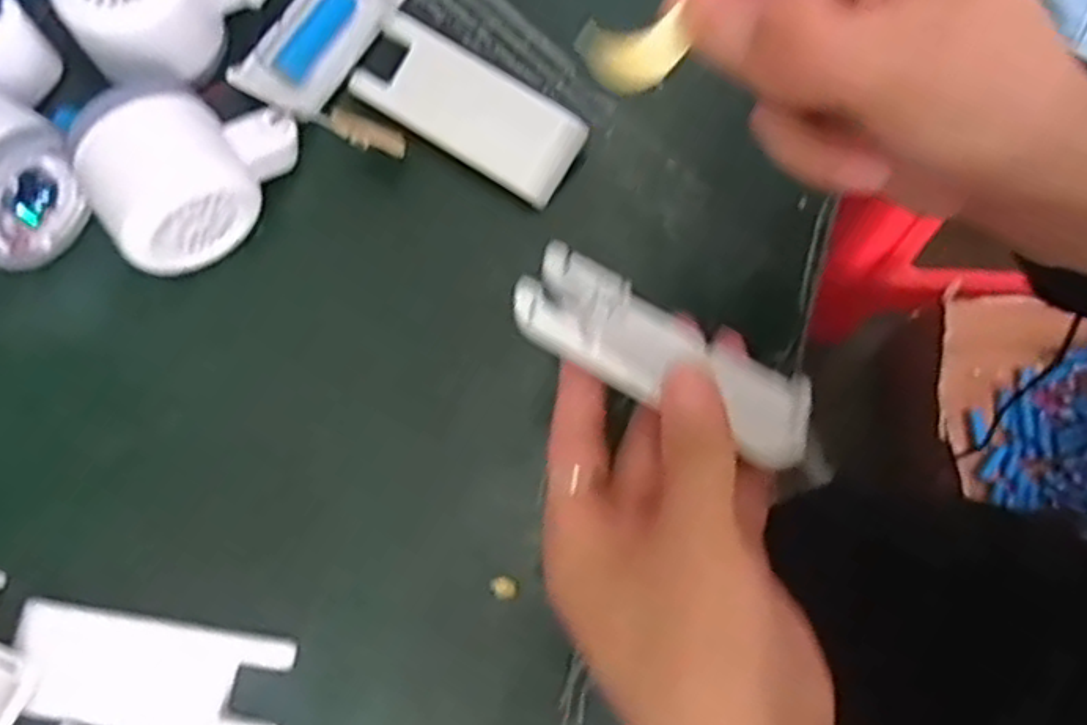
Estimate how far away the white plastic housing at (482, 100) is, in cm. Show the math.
Edge pixels: (381, 34), (579, 156)
Actual size ≈ 9.9 cm
Size in the image = √((579 − 381)² + (156 − 34)²) = 233 px
Focal length ≈ 940 px
Depth = focal length × actual size ÷ size in the image = 940 × 9.9 ÷ 233 = 39.9 cm
